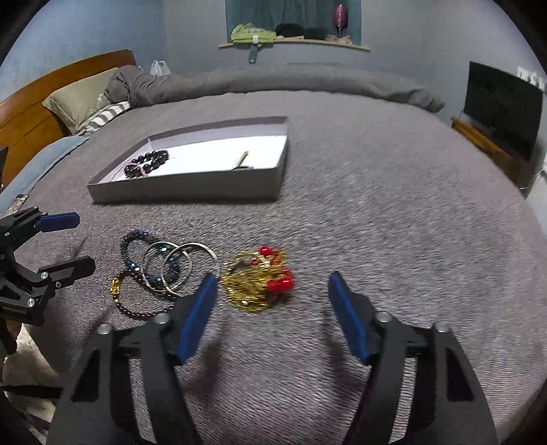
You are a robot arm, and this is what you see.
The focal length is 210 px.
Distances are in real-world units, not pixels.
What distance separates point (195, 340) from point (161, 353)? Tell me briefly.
Around 2.2 cm.
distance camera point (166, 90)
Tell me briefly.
Roughly 77.7 cm from the viewpoint.
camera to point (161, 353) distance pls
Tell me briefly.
Depth: 5.3 cm.
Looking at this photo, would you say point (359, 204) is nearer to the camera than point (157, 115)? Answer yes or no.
yes
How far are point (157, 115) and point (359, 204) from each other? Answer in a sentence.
I'd say 78.1 cm.
